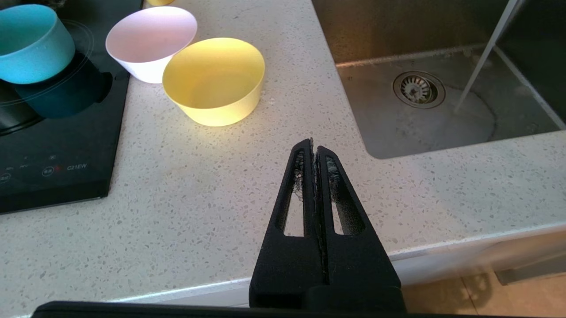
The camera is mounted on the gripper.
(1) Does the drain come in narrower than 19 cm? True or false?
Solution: true
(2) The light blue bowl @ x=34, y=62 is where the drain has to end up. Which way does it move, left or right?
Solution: left
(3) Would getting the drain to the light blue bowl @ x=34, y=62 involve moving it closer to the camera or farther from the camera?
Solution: closer
